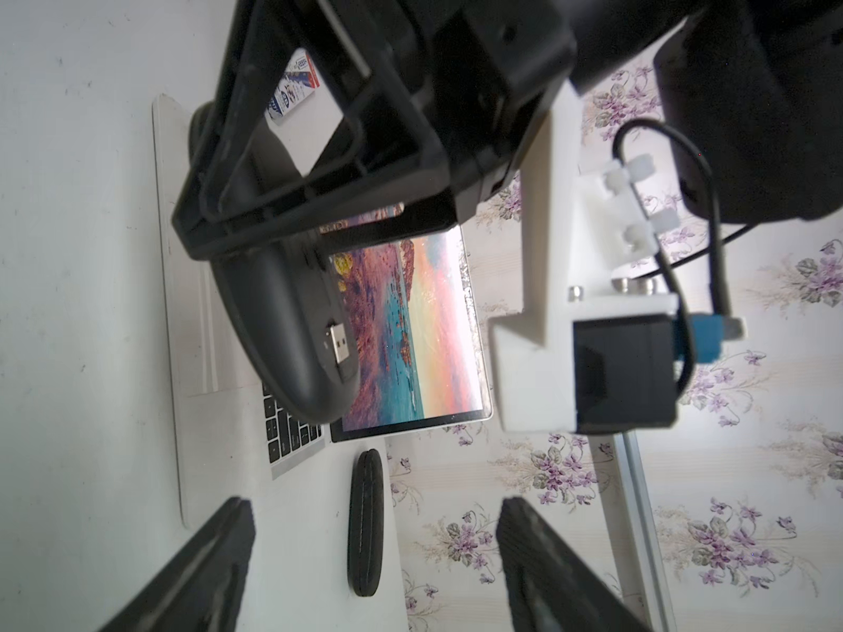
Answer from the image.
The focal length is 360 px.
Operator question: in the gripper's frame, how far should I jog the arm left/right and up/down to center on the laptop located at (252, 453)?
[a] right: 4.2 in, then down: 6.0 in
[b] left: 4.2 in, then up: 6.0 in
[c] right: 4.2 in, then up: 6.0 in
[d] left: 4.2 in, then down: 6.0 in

d

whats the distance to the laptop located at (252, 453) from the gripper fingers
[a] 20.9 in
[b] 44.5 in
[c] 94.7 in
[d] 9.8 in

d

